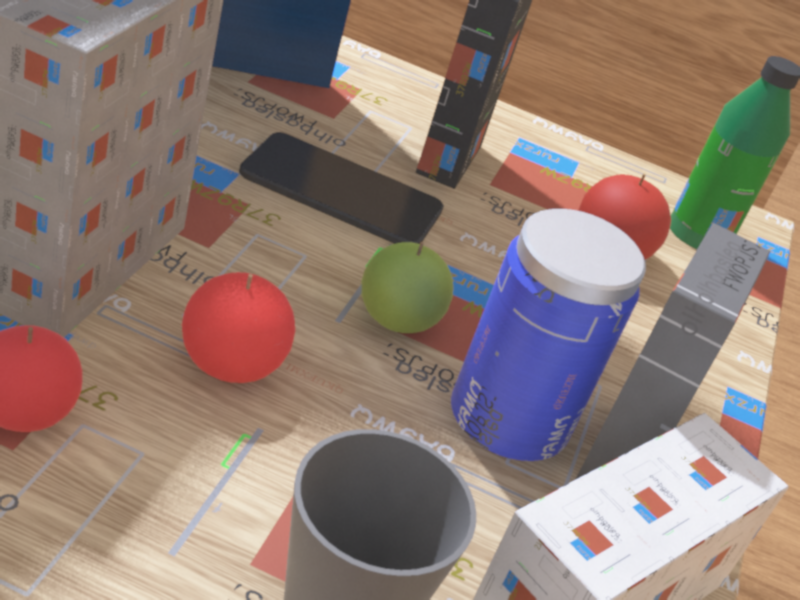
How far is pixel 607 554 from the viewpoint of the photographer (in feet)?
1.908

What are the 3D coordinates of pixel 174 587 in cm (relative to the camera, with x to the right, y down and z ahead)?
(-11.9, 15.2, 61.4)

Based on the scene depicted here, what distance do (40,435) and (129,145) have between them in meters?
0.180

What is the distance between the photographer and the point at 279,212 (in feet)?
2.948

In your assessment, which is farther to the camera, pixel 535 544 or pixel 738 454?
pixel 738 454

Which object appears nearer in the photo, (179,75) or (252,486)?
(252,486)

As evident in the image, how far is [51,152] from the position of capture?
65.0 cm

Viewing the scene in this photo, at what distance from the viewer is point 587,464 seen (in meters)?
0.739

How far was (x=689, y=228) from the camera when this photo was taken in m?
1.008

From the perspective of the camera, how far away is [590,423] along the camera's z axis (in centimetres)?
80.0

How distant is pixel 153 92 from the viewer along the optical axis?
0.702 meters

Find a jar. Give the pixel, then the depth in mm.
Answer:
(547, 333), 682 mm

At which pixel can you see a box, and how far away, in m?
[681,345], 0.666 m

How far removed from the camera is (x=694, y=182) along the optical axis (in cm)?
99.6

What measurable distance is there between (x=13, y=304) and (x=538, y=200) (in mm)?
469

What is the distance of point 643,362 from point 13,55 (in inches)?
15.53

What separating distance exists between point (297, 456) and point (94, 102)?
0.240 m

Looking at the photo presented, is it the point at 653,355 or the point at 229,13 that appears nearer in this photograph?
the point at 653,355

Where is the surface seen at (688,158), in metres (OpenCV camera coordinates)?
(0.357, -0.175, 1.437)
